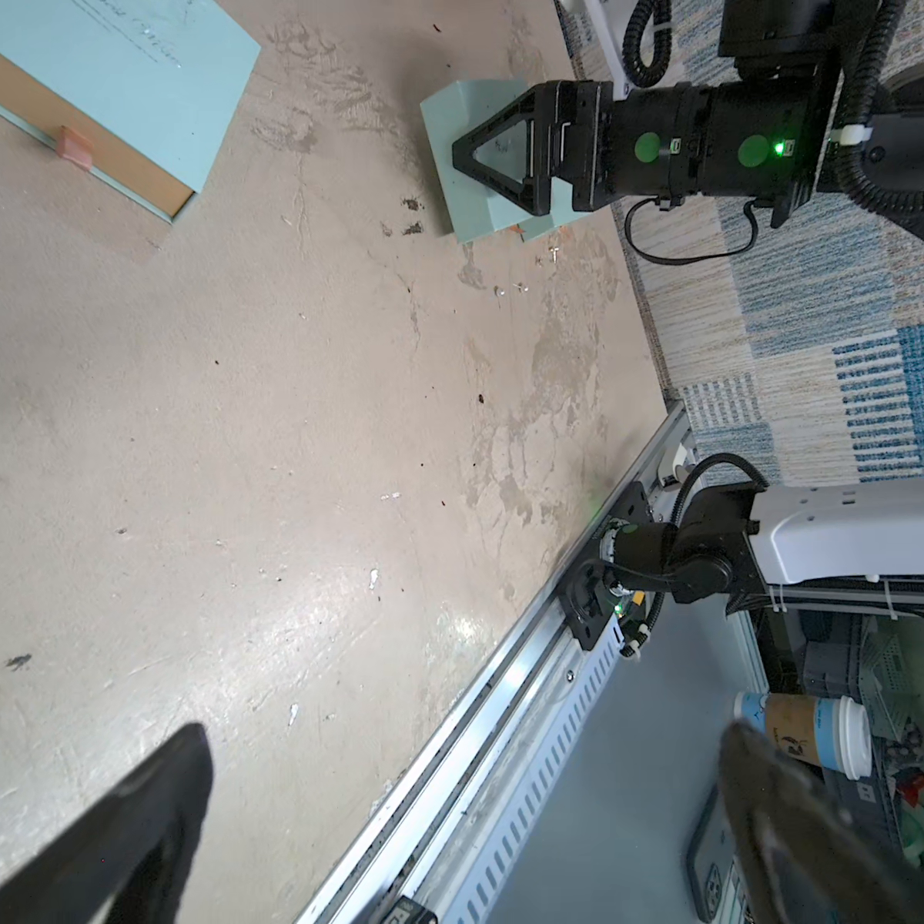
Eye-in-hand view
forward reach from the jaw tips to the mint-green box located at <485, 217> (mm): 336
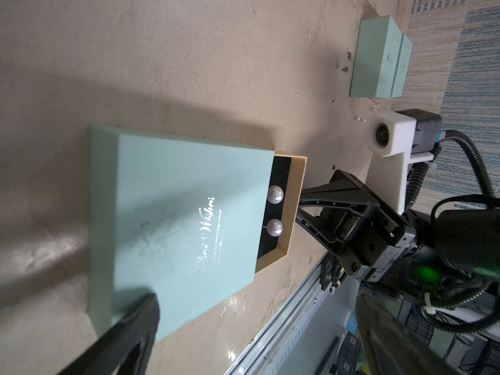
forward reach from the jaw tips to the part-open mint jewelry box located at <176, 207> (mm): 13
